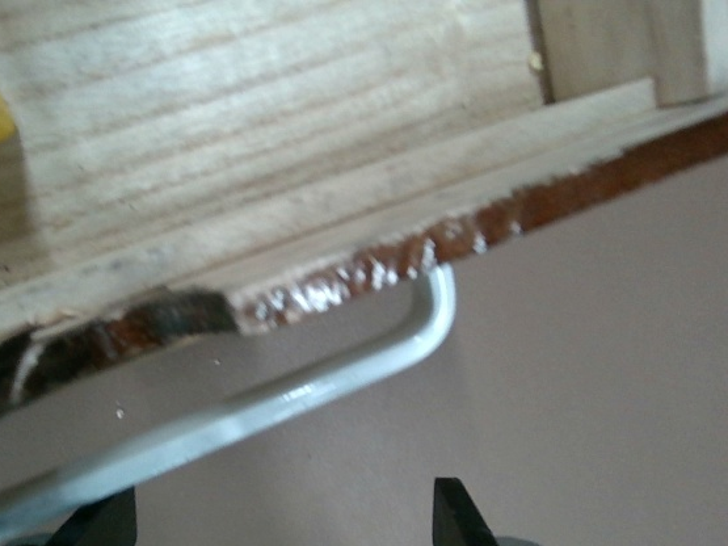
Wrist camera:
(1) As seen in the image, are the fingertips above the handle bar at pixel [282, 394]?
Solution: no
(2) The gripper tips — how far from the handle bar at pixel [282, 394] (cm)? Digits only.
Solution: 4.9
